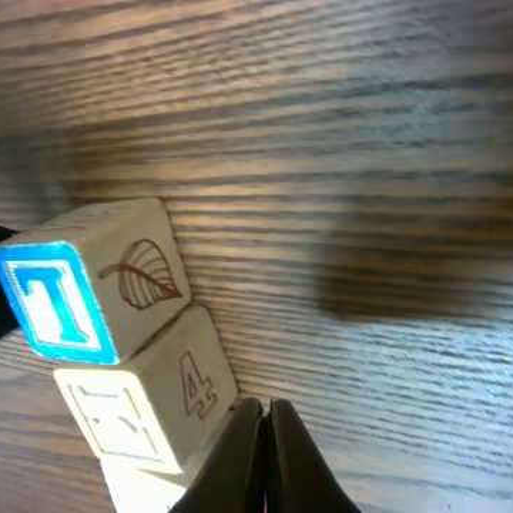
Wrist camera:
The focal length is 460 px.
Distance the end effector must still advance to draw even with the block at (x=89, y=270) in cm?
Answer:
1.4 cm
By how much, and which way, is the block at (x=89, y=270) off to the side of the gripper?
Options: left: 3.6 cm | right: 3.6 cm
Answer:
left: 3.6 cm
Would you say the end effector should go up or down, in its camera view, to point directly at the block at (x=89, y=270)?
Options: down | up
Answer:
up
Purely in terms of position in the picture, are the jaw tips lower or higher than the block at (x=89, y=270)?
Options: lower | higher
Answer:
lower
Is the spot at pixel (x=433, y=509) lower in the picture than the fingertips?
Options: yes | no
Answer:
yes
